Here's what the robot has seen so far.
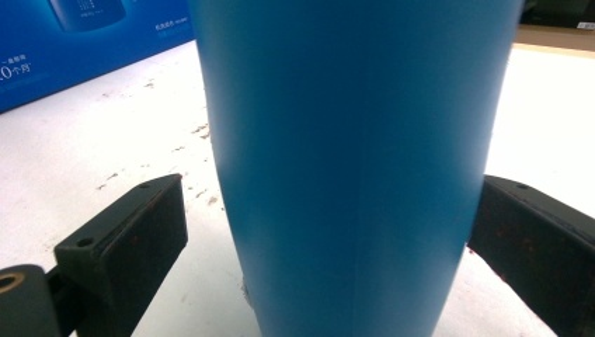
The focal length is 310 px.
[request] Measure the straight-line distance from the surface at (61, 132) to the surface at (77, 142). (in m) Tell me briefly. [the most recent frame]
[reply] 0.032 m
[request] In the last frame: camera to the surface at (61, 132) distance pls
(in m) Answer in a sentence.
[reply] I'd estimate 0.284 m.
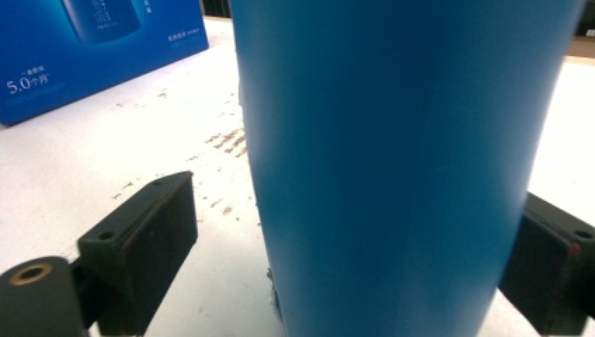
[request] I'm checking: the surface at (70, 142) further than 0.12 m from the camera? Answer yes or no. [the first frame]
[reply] yes
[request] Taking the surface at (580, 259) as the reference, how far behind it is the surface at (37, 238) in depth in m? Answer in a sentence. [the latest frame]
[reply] My estimate is 0.145 m.
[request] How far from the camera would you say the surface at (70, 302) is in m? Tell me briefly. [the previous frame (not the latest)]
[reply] 0.058 m.
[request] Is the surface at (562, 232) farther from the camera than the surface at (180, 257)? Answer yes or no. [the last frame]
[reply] no
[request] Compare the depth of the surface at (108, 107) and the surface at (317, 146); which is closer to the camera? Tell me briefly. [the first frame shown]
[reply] Looks like the surface at (317, 146).
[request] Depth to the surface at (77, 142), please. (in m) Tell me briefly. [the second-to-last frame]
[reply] 0.269 m from the camera.
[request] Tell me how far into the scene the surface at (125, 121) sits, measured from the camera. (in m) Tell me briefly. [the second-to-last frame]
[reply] Depth: 0.290 m.
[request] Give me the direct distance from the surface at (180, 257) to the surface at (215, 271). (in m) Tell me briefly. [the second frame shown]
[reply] About 0.093 m.
